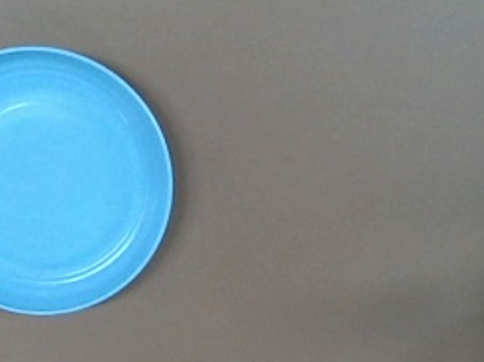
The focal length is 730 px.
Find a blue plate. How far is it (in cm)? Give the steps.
Location: (36, 167)
Edge pixels: (37, 47), (37, 314)
Size in the image = 314 − 47 = 267 px
Physical size ≈ 20.1 cm
Distance = focal length × physical size / size in the image = 730 × 20.1 / 267 = 55.0 cm
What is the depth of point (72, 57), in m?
0.509
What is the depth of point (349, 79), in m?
0.533
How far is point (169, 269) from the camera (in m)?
0.574
